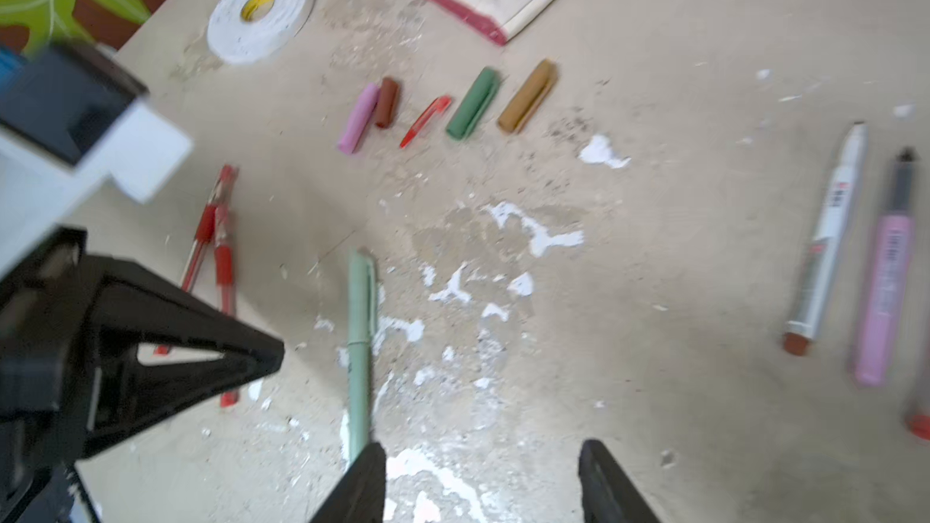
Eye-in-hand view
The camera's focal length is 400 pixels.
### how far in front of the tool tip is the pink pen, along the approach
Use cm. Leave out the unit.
10

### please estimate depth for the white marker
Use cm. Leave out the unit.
20

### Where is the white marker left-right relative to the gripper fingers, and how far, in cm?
18 to the right

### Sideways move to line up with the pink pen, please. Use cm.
19 to the right

